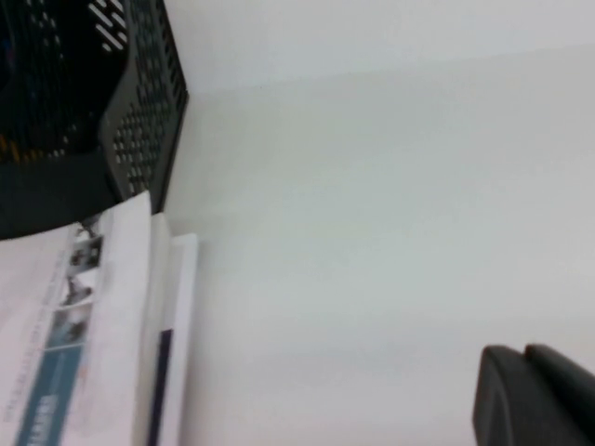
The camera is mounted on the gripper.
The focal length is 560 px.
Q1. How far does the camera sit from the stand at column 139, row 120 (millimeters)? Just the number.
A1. 418

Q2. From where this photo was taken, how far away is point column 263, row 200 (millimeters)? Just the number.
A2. 438

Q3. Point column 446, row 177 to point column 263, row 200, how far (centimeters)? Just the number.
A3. 14.1

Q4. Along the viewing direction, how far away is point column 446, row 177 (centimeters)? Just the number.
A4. 43.2

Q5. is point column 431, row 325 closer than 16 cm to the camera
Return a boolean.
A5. false

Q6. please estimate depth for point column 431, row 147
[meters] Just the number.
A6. 0.467

